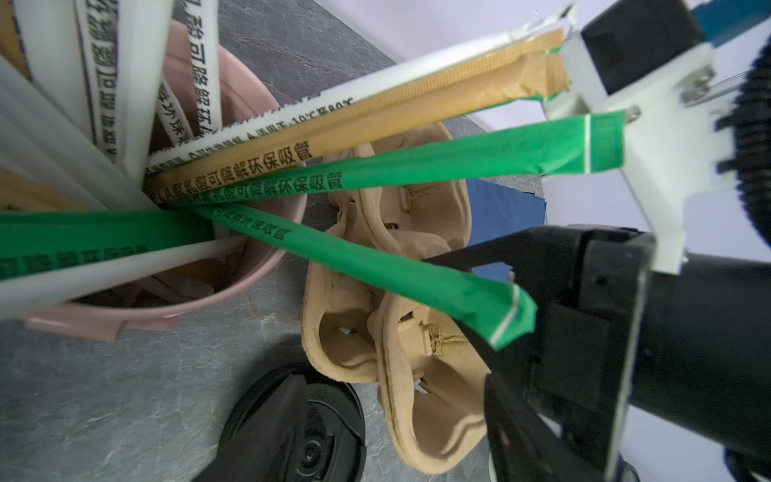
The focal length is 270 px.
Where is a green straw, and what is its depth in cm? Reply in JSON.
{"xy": [576, 144], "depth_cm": 7.2}
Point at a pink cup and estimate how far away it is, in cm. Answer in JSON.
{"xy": [247, 99], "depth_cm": 11.5}
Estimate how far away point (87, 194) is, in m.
0.099
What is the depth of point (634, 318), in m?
0.070
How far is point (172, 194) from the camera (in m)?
0.125
